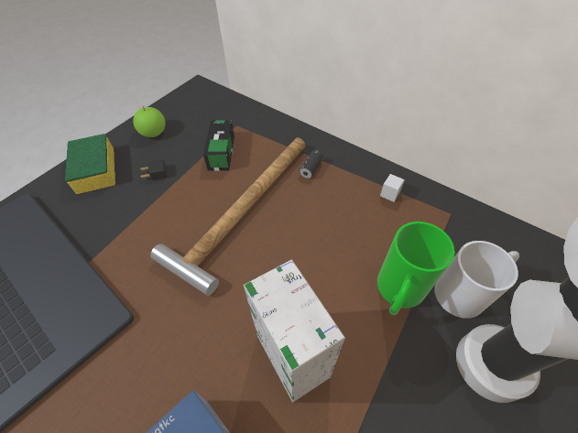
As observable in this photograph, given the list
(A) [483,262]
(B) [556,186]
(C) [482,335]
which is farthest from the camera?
(B) [556,186]

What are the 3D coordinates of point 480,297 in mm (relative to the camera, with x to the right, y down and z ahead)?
(234, 100, 424)

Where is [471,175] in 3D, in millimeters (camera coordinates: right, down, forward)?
(367, -83, 700)

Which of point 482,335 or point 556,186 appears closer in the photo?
point 482,335

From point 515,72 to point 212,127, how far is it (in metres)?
0.510

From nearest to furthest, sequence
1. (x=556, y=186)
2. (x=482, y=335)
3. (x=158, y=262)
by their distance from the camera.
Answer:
(x=482, y=335)
(x=158, y=262)
(x=556, y=186)

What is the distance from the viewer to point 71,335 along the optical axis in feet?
1.495

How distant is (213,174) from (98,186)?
20.4 centimetres

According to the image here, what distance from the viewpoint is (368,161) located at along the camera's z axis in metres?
0.659

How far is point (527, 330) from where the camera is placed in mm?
316

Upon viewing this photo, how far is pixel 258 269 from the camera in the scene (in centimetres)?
52.3

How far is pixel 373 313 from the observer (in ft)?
1.576

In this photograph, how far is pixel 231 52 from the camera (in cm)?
88.1

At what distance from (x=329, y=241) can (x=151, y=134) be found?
16.25 inches

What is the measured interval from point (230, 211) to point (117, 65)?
7.632ft

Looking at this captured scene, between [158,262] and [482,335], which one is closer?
[482,335]

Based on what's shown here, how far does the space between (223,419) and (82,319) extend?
9.19 inches

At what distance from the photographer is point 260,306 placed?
0.322m

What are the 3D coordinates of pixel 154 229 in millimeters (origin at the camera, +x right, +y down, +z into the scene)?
(-222, 21, 570)

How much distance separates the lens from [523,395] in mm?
390

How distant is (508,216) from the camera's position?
0.578 m

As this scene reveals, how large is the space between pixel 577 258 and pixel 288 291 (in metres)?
0.233
